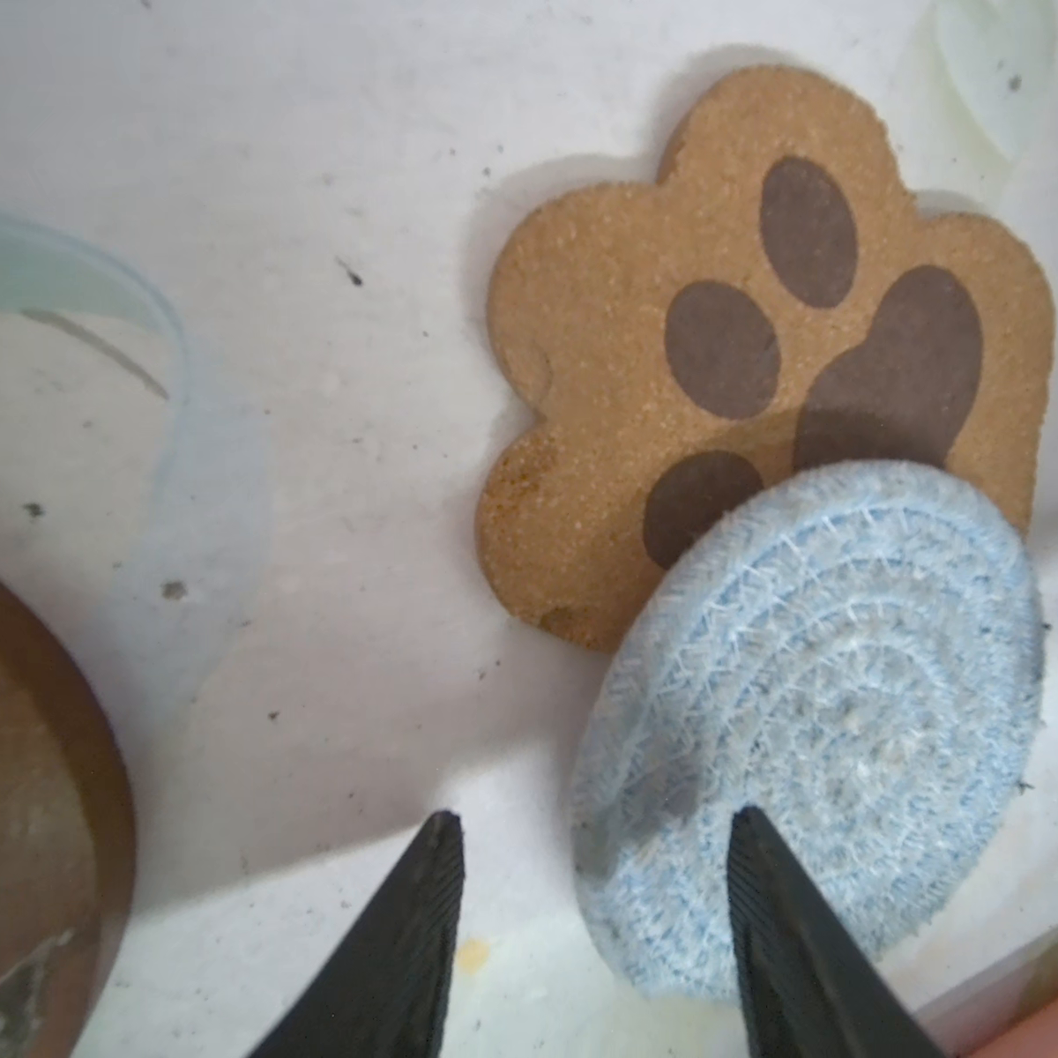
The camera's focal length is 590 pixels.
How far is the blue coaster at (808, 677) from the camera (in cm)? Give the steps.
Actual size ≈ 10.4 cm
Edges: (645, 993), (969, 486)
Size in pixels = √((969 − 645)² + (993 − 486)²) = 602 px
Distance from the camera = focal length × actual size / size in pixels = 590 × 10.4 / 602 = 10.2 cm
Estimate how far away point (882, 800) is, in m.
0.12
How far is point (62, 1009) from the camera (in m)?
0.08
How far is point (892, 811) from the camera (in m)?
0.12
